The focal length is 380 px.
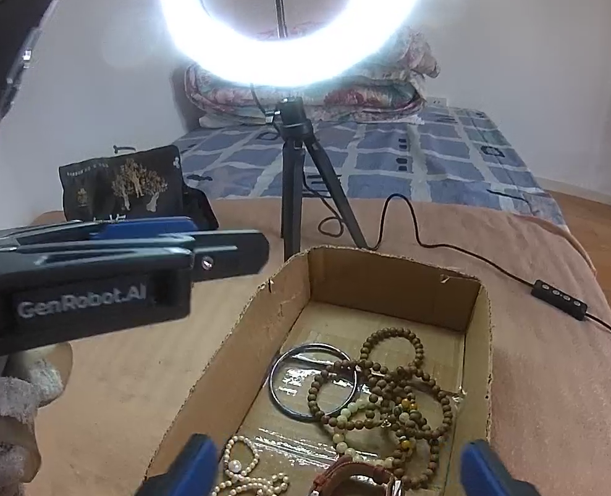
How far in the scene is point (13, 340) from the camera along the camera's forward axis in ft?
0.23

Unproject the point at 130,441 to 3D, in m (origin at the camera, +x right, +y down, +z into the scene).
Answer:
(-0.146, 0.146, 0.254)

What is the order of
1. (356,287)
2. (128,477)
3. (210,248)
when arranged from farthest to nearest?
(356,287)
(128,477)
(210,248)

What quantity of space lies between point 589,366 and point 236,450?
32.7 centimetres

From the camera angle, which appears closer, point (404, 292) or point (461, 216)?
point (404, 292)

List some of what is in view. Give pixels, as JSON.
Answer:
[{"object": "cardboard box", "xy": [479, 334]}, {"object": "wooden bead bracelets", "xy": [382, 396]}]

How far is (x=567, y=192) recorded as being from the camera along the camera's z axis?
1.45 m

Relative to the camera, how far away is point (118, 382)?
31.0cm

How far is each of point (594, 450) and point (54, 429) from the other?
47.1 centimetres

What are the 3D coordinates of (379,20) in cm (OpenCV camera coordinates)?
(5.4, -19.1, 26.7)

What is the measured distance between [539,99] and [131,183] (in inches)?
61.34

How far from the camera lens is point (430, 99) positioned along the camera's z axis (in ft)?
4.77

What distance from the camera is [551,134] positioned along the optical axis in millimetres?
1358

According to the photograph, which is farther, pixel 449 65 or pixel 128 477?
pixel 449 65

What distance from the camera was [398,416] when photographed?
9.79 inches

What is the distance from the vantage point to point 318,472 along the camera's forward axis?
0.22m

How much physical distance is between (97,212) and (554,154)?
1.69 m

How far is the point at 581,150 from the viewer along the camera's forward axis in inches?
52.62
